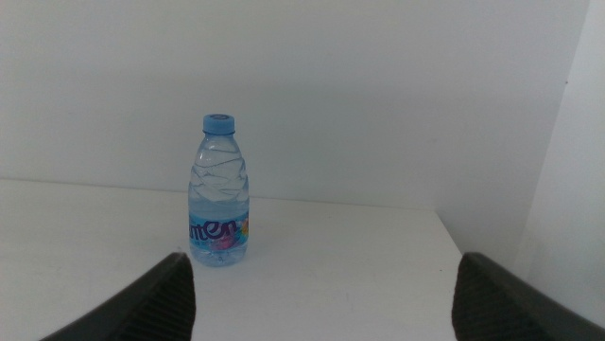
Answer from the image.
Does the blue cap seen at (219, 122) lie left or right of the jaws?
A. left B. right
A. left
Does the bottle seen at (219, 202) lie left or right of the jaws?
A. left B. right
A. left
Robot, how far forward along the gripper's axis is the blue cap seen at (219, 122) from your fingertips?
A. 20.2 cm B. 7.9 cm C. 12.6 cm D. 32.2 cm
D. 32.2 cm
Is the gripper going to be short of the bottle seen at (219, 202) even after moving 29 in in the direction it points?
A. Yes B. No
B. No
